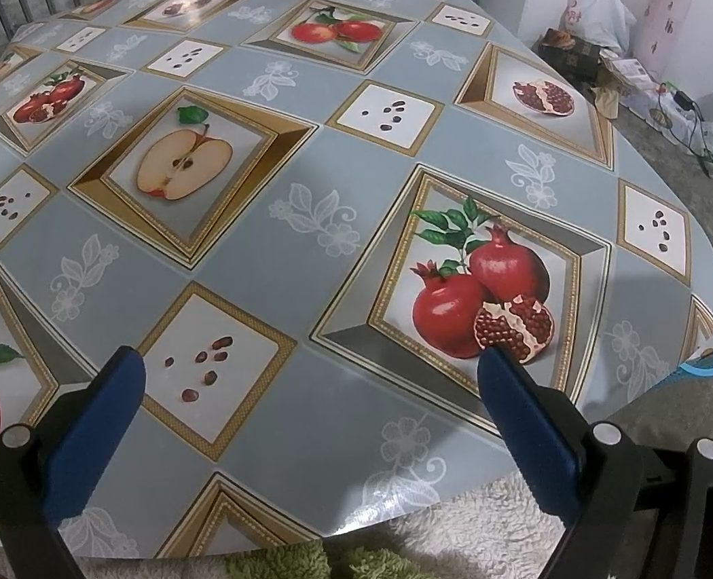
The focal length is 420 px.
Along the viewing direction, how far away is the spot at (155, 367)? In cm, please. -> Maybe 18.1 centimetres.
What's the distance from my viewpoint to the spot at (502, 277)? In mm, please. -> Its depth is about 211 millimetres.
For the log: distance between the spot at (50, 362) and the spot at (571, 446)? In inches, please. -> About 8.9 inches, straight-line.
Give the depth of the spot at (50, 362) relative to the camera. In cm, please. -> The spot at (50, 362) sits about 17.5 centimetres away.
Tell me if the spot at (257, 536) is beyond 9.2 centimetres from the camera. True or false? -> true
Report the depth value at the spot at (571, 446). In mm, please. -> Estimated at 69 millimetres.
